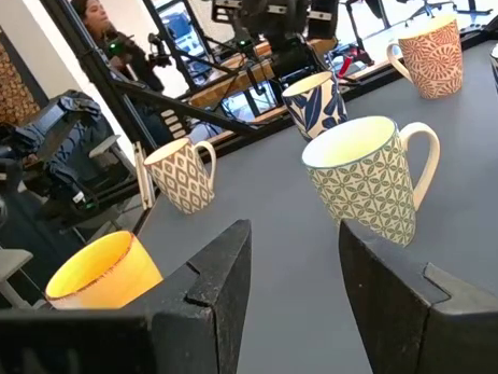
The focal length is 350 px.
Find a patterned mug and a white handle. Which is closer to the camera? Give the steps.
Patterned mug: at (175, 165), depth ≈ 53.3 cm
White handle: at (414, 127), depth ≈ 29.3 cm
Comparison: 29.3 < 53.3
Answer: white handle
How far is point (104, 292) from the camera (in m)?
0.296
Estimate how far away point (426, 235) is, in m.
0.314
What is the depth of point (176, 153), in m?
0.532
